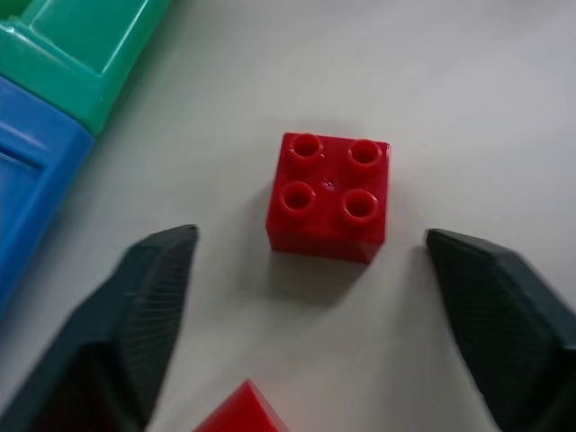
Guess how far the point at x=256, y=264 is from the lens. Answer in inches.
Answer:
Looks like 4.4 inches.
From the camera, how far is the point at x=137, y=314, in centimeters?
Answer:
I'd estimate 6.2 centimeters.
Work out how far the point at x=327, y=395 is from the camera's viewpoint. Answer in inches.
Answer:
Depth: 3.7 inches.
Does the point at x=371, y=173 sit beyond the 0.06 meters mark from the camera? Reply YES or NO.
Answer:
YES
